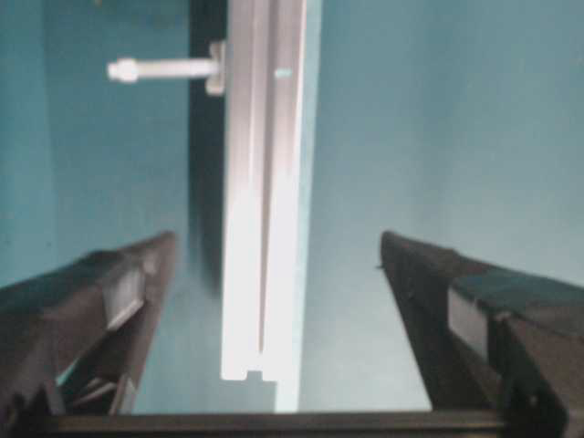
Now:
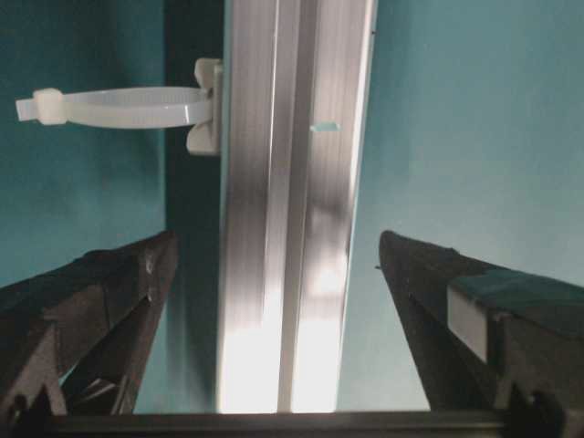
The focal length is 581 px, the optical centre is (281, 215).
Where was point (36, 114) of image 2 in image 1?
[119, 74]
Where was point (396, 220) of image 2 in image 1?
[334, 151]
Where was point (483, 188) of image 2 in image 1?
[386, 129]
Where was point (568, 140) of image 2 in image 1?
[437, 98]
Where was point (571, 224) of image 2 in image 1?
[444, 153]
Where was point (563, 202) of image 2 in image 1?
[438, 138]
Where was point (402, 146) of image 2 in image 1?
[335, 103]
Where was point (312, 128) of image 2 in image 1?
[276, 73]
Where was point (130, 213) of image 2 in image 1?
[166, 148]
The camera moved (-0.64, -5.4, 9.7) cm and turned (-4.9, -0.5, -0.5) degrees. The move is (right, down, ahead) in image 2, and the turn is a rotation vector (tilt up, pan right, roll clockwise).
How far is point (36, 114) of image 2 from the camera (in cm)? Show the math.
Match in image 1: (119, 74)
Lens distortion: small
Corrected for the turn = (119, 74) rotated by (4.9, 0.5, 0.5) degrees = (122, 19)
Disparity in y = 19 - 114 = -95 px
Pixels from centre = 19 - 215 = -196 px
Depth = (focal length × move down - pixels from centre × move ahead) / disparity = (581 × (-5.4) - (-196) × 9.7) / (-95) = (-3137.4 - (-1901.2)) / (-95) = -1236.2 / (-95) = 13.0 cm
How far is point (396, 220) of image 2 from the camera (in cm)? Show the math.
Match in image 1: (334, 151)
Lens distortion: small
Corrected for the turn = (334, 151) rotated by (4.9, 0.5, 0.5) degrees = (341, 101)
Disparity in y = 101 - 220 = -119 px
Pixels from centre = 101 - 215 = -114 px
Depth = (focal length × move down - pixels from centre × move ahead) / disparity = (581 × (-5.4) - (-114) × 9.7) / (-119) = (-3137.4 - (-1105.8)) / (-119) = -2031.6 / (-119) = 17.1 cm
